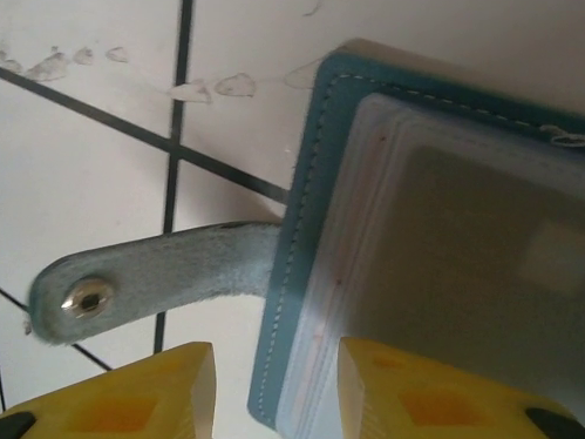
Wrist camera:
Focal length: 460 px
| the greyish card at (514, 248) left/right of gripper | right |
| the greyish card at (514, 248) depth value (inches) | 2.9 |
